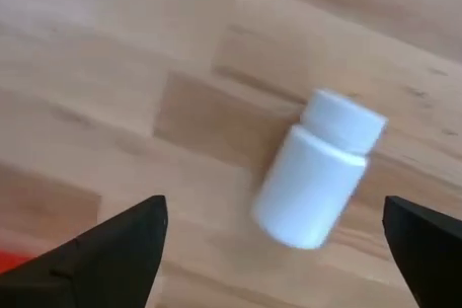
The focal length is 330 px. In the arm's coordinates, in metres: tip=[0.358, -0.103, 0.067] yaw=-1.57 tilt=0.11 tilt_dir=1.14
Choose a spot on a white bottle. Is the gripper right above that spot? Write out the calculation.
White bottle: at (316, 172)
Spot straight below the gripper: (281, 159)
Gap right in the image ≈ 0.015 m
Gap up in the image ≈ -0.003 m
Image right, in the arm's axes = (cos(yaw), sin(yaw)) = (cos(-1.57), sin(-1.57)) = (0.001, -1.000)
Image up, in the arm's axes = (-sin(yaw), cos(yaw)) = (1.000, 0.001)
Move = gap right × image right + gap up × image up = 0.015 × (0.001, -1.000) + (-0.003) × (1.000, 0.001) = (-0.003, -0.015) m
New position = tip + move = (0.358, -0.103) + (-0.003, -0.015) = (0.355, -0.118) m
Distance to move = √((-0.003)² + (-0.015)²) = 0.015 m
Lined up (within 0.02 m)? 0.015 < 0.02, so yes
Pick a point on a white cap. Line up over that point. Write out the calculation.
White cap: at (348, 125)
Spot straight below the gripper: (281, 159)
Gap right in the image ≈ 0.028 m
Gap up in the image ≈ 0.018 m
Image right, in the arm's axes = (cos(yaw), sin(yaw)) = (cos(-1.57), sin(-1.57)) = (0.001, -1.000)
Image up, in the arm's axes = (-sin(yaw), cos(yaw)) = (1.000, 0.001)
Move = gap right × image right + gap up × image up = 0.028 × (0.001, -1.000) + 0.018 × (1.000, 0.001) = (0.018, -0.028) m
New position = tip + move = (0.358, -0.103) + (0.018, -0.028) = (0.376, -0.131) m
Distance to move = √(0.018² + (-0.028)²) = 0.033 m
Lined up before moving (within 0.02 m)? 0.033 ≥ 0.02, so no
